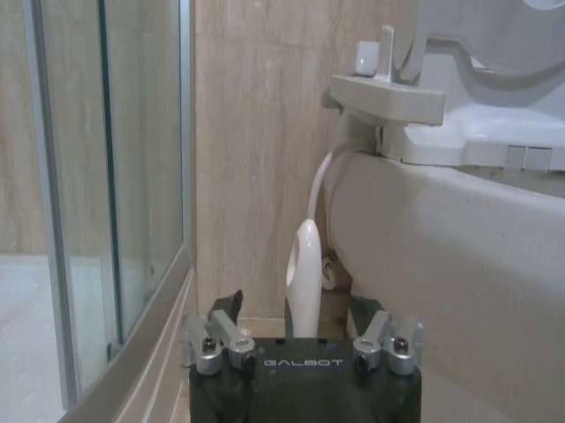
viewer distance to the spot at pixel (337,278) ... 32 inches
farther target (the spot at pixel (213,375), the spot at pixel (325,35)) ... the spot at pixel (325,35)
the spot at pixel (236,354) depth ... 5 inches
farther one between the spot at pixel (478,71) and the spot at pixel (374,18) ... the spot at pixel (374,18)
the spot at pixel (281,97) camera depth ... 29 inches
